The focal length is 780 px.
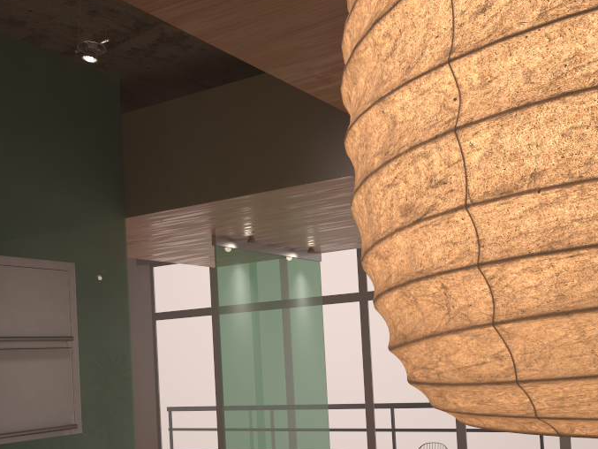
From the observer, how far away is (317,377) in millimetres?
5845

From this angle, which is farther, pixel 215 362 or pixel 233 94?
pixel 215 362

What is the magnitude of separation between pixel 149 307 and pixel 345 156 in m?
6.92

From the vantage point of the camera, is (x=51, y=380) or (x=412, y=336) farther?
(x=51, y=380)

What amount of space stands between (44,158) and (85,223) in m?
0.38

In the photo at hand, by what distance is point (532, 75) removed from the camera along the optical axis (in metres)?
0.32

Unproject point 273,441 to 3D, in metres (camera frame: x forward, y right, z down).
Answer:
(5.24, -0.18, 1.49)

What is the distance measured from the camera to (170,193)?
4157mm

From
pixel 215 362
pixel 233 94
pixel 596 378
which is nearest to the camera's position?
pixel 596 378

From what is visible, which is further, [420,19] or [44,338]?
[44,338]

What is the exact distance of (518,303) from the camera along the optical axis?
0.32 m

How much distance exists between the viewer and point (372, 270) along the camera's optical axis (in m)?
0.44

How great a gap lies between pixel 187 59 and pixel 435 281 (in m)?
4.04

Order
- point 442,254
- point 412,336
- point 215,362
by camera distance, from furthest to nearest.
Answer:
point 215,362 → point 412,336 → point 442,254

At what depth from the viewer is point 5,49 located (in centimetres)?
381

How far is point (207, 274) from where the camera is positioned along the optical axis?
31.5 feet

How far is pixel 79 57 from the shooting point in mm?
4154

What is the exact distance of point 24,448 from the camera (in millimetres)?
3508

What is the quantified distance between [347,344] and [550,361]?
324 inches

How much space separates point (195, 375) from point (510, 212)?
9482 millimetres

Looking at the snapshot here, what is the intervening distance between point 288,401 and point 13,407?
8.80ft

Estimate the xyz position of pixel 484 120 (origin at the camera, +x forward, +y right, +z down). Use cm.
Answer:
(33, 8, -4)

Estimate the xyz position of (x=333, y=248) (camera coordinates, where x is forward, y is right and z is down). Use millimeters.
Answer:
(5909, 260, 185)
